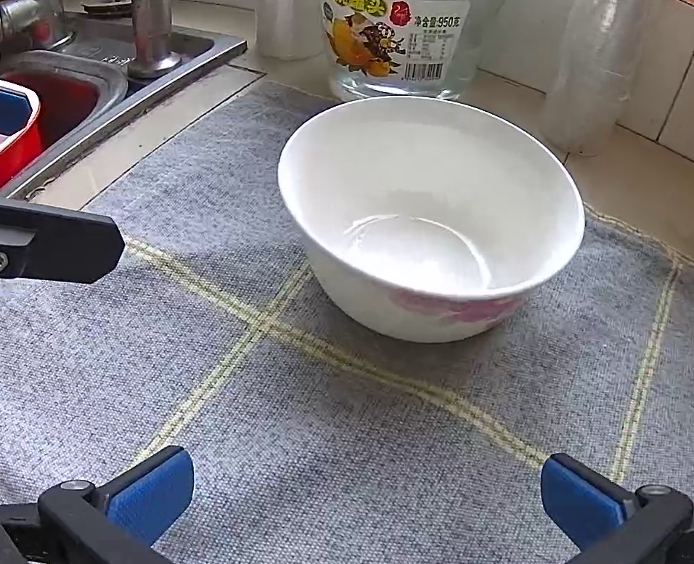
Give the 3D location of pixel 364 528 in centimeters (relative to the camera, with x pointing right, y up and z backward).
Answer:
(0.5, -7.6, -15.6)

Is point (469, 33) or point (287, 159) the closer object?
point (287, 159)

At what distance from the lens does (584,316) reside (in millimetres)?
213

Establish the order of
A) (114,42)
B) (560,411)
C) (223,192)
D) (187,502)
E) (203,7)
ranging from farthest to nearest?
1. (203,7)
2. (114,42)
3. (223,192)
4. (560,411)
5. (187,502)

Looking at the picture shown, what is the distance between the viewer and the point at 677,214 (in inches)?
10.88

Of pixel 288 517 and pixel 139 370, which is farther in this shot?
pixel 139 370

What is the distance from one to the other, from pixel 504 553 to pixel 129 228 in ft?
0.68

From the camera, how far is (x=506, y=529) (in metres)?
0.16

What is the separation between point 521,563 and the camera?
149 millimetres

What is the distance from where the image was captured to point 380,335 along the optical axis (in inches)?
8.02

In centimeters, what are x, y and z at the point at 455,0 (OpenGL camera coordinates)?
(5.6, 15.2, -25.7)

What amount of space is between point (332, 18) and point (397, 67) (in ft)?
0.16

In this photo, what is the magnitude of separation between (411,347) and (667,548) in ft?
0.45

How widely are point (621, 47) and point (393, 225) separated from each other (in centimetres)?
17.2

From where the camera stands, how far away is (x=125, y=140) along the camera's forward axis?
296mm

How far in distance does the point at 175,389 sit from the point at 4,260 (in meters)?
0.10

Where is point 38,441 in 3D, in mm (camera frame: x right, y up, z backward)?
(-112, -55, -165)

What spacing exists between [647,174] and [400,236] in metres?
0.19

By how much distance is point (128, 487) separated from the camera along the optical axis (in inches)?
3.76

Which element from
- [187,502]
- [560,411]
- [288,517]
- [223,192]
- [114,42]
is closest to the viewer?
[187,502]

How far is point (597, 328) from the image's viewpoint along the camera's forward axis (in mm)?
211

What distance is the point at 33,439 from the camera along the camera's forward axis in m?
0.17

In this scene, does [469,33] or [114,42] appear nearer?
[469,33]
